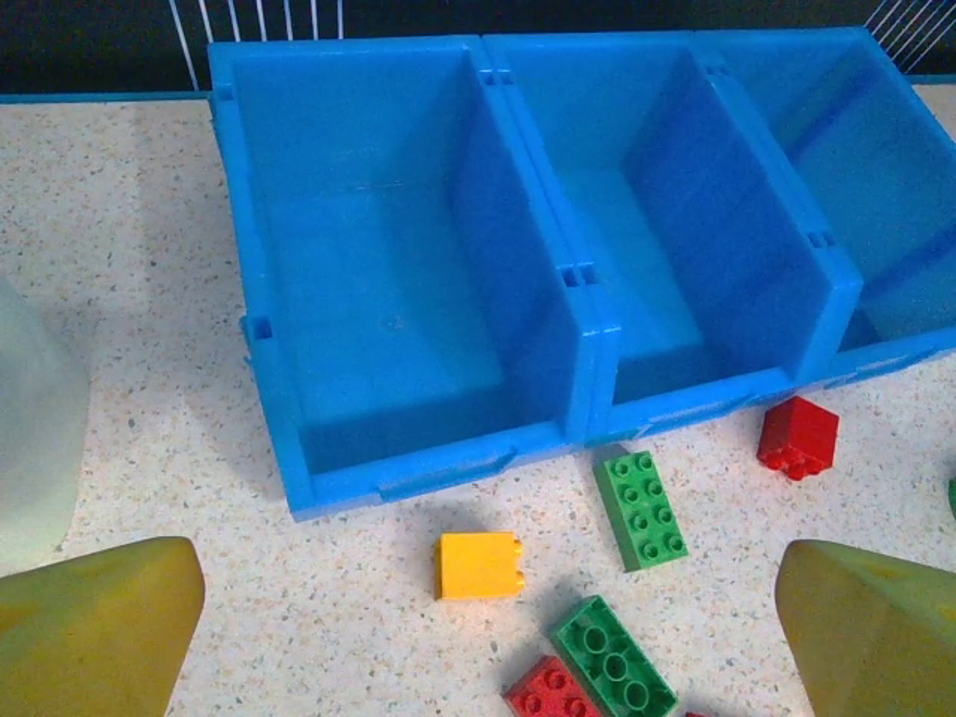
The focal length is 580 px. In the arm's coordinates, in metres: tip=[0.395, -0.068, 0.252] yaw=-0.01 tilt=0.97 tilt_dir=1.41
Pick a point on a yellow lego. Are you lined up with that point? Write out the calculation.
Yellow lego: pixel (480, 563)
Going straight down, the gripper lands at: (391, 629)
Gap right in the image ≈ 0.041 m
Gap up in the image ≈ 0.030 m
Image right, in the arm's axes = (cos(yaw), sin(yaw)) = (cos(-0.01), sin(-0.01)) = (1.000, -0.010)
Image up, in the arm's axes = (-sin(yaw), cos(yaw)) = (0.010, 1.000)
Move = gap right · image right + gap up · image up = 0.041 · (1.000, -0.010) + 0.030 · (0.010, 1.000) = (0.041, 0.030) m
Target = tip + move = (0.395, -0.068) + (0.041, 0.030) = (0.436, -0.038) m
Length of the move = √(0.041² + 0.030²) = 0.051 m
Lined up (within 0.02 m)? 0.051 ≥ 0.02, so no
